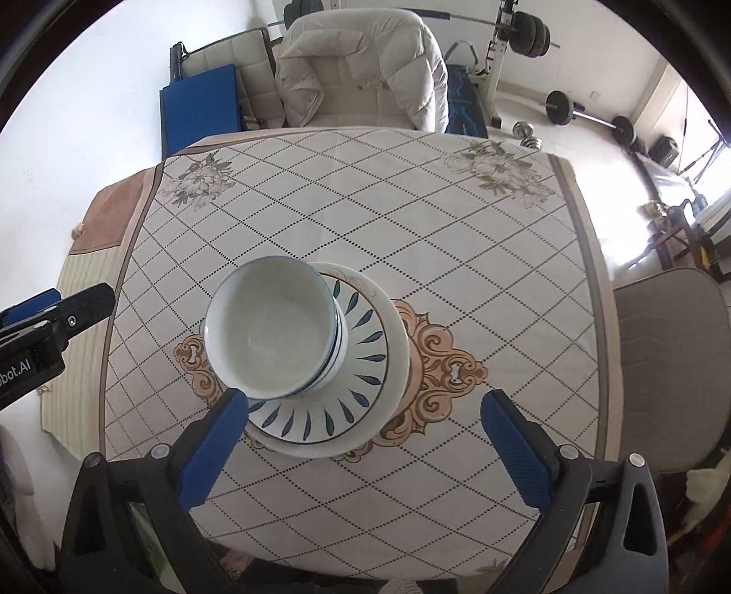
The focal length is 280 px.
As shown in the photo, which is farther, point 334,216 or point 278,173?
point 278,173

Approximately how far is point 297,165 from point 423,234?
0.759 feet

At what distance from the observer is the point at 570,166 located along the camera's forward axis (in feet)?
1.22

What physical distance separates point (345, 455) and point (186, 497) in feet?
0.78

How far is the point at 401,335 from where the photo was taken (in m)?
0.26

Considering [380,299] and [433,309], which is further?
[433,309]

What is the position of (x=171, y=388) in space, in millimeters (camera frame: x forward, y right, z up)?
(309, -262, -107)

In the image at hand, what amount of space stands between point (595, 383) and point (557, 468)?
32.2 cm

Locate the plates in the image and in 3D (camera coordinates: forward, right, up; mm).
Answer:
(366, 411), at (252, 3, -95)

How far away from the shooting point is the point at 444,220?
0.35 metres

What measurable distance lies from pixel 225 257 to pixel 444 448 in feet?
1.22

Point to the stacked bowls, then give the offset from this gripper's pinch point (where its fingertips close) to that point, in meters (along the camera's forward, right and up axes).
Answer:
[274,329], offset (0.086, -0.071, 0.021)

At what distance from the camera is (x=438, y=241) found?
13.37 inches

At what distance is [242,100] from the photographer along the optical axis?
0.79 m

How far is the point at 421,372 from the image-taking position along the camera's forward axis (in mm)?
296

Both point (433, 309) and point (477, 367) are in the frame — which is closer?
point (477, 367)

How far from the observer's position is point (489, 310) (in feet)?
1.02

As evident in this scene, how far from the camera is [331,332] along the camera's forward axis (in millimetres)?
192

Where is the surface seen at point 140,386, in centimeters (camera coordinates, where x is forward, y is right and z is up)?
(31.3, -33.5, -11.4)
